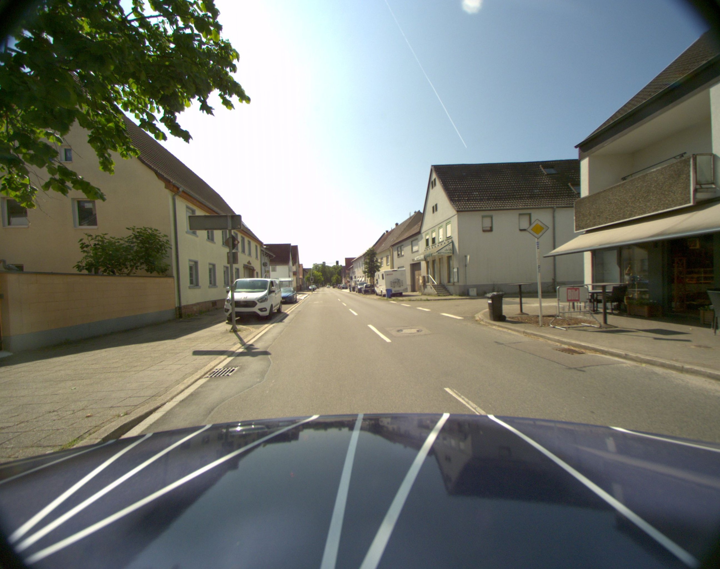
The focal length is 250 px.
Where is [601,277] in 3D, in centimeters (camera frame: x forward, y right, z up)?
(978, 930, 39)

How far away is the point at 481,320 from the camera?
9.51 meters

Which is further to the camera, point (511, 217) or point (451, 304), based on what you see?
point (511, 217)

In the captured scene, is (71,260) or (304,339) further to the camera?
(71,260)

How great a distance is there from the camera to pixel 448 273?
882 inches

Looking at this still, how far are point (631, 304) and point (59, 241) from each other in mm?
23478

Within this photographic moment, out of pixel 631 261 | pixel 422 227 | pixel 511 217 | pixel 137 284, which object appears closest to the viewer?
pixel 631 261

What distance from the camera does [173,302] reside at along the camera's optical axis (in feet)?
40.2

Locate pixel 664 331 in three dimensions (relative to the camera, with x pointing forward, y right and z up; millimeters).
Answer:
(6547, 7835, -1134)

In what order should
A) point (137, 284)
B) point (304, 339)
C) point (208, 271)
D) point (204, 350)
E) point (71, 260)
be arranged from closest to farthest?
point (204, 350), point (304, 339), point (137, 284), point (71, 260), point (208, 271)

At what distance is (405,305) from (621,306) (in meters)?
10.5

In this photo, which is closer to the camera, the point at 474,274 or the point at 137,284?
the point at 137,284

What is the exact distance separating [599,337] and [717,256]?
3.60m

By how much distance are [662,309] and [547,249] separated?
14.4 meters

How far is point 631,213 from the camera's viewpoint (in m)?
7.74

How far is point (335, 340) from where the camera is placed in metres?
7.60

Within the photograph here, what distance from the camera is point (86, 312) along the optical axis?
7845 millimetres

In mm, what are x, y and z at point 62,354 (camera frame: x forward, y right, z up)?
(6482, -7650, -1717)

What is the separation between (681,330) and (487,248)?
14.4 metres

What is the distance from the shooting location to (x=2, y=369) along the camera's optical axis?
5.29 metres

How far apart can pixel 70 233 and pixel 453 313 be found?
59.7 ft

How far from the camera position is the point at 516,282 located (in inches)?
796

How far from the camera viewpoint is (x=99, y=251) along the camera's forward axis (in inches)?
401
